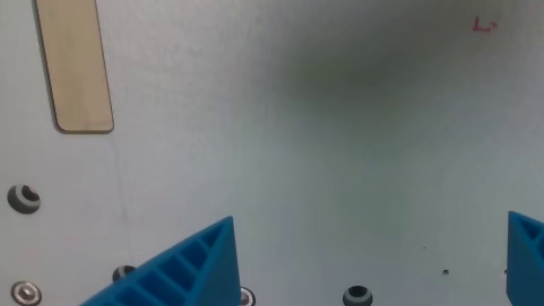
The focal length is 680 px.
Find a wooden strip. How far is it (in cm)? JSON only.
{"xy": [70, 17], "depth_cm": 26.5}
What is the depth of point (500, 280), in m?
0.321
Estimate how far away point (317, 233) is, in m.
0.308
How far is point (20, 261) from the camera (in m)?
0.308
